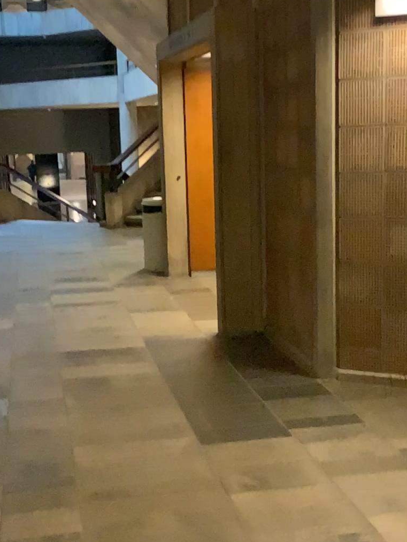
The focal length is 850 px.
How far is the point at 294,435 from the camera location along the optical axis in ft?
13.3

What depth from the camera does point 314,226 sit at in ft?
16.0

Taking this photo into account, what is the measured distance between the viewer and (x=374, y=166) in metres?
4.70

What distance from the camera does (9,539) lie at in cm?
308

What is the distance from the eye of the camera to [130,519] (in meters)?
3.22

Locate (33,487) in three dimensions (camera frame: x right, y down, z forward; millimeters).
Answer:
(-703, 896, 3513)

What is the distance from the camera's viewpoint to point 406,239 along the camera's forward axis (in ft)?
15.4

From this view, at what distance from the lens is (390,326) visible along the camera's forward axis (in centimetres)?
482

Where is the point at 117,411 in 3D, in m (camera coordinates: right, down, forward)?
(-0.44, 0.73, 4.41)

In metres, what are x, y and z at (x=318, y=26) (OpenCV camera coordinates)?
(0.62, -1.33, 4.63)

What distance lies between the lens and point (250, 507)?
3.31m

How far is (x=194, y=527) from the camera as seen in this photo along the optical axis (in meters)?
3.15
